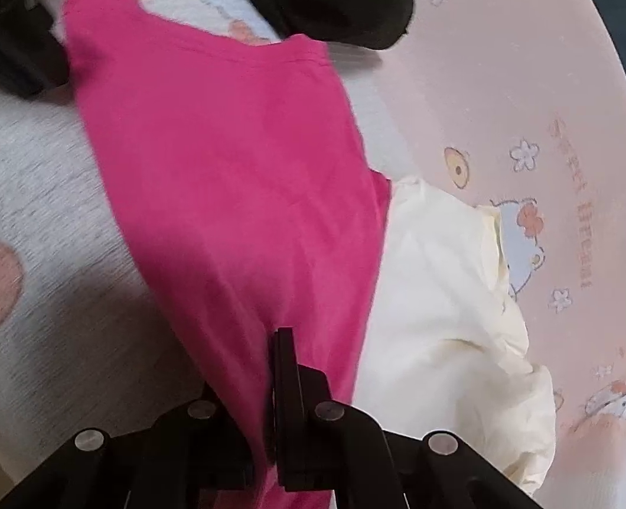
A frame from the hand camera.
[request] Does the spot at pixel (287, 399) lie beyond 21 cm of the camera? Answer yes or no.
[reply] No.
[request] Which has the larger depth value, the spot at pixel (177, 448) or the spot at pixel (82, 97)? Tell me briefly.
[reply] That's the spot at pixel (82, 97).
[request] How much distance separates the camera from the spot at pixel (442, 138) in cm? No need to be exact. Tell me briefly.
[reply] 55 cm, roughly.
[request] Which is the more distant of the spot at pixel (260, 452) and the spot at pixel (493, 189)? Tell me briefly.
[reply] The farther one is the spot at pixel (493, 189).
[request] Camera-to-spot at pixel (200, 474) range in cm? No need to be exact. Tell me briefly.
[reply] About 7 cm.
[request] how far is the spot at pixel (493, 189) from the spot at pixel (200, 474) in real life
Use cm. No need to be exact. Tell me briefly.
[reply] Approximately 63 cm.
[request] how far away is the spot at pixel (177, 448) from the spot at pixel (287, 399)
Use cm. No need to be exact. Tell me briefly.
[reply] Best guess: 3 cm.
